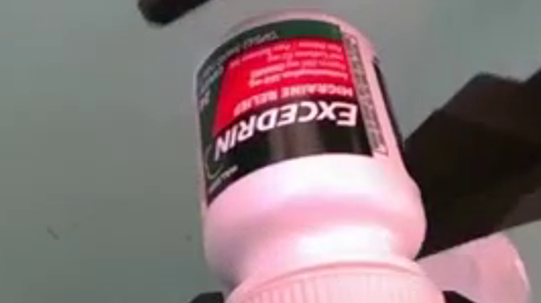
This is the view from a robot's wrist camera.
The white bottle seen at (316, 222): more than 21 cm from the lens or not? No
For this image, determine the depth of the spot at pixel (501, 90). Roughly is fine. 14 cm
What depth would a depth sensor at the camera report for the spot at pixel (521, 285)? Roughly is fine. 19 cm
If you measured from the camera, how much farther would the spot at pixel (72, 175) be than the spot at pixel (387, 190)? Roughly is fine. 10 cm
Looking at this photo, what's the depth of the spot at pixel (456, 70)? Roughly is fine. 36 cm
